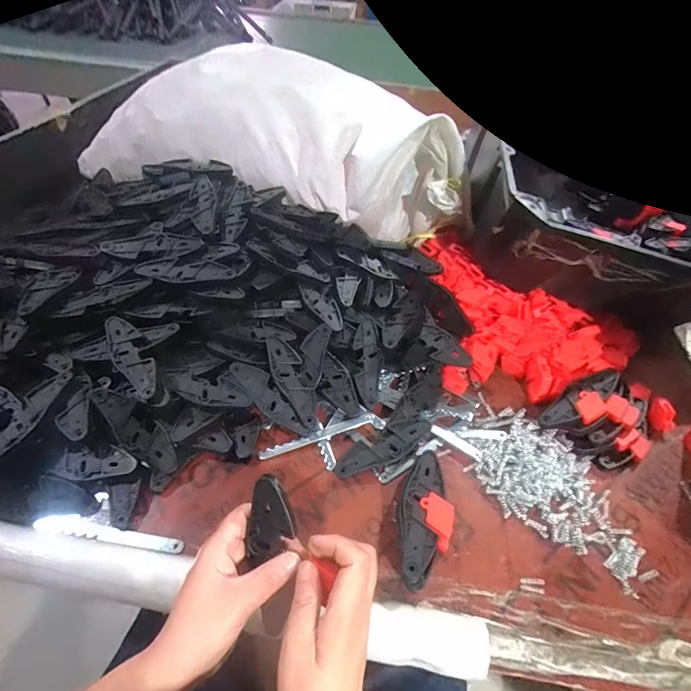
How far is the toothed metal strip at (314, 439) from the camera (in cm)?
45.5
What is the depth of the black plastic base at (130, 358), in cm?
42.4
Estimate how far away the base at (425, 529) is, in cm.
38.9
